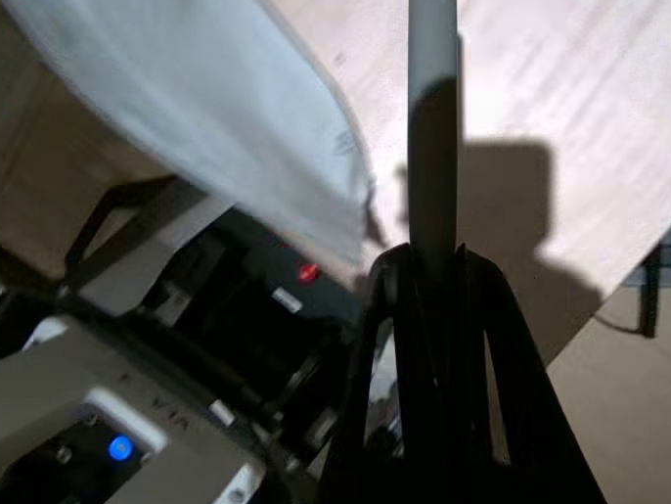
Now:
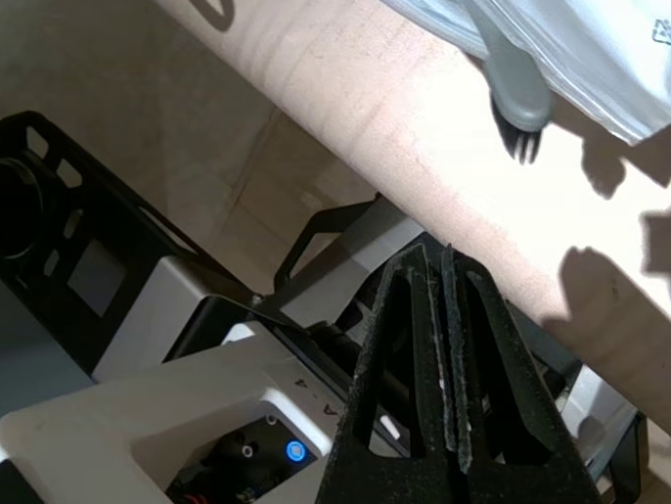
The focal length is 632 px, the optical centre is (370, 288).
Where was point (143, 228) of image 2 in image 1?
out of view
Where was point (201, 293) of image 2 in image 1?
out of view
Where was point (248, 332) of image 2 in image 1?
[59, 329]
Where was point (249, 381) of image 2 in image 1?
[71, 383]
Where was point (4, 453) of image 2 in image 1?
out of view
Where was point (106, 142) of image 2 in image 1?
out of view
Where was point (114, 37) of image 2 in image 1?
out of view
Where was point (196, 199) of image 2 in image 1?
out of view
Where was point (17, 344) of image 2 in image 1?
out of view
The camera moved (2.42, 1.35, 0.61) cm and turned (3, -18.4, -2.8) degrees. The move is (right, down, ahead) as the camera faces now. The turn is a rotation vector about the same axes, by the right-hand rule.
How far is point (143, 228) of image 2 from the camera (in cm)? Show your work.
Match in image 1: out of view, so can't triangulate
Depth ≈ 52.9 cm
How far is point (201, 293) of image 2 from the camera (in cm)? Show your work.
Match in image 1: out of view, so can't triangulate
Depth ≈ 50.2 cm
